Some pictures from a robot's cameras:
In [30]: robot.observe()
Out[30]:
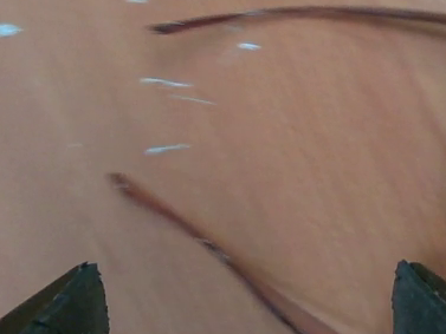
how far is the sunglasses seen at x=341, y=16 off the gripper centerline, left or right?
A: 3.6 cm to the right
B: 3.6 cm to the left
A
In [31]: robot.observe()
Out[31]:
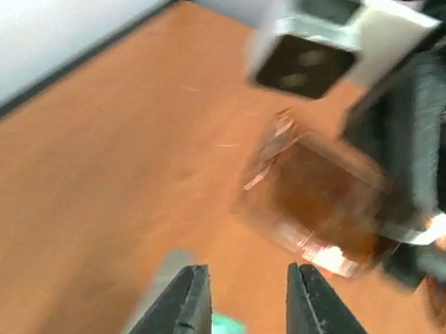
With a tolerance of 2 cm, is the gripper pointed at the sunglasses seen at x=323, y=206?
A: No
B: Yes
A
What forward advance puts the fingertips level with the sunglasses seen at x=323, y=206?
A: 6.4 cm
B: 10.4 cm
A
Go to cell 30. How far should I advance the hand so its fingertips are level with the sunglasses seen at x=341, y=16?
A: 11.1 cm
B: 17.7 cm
A
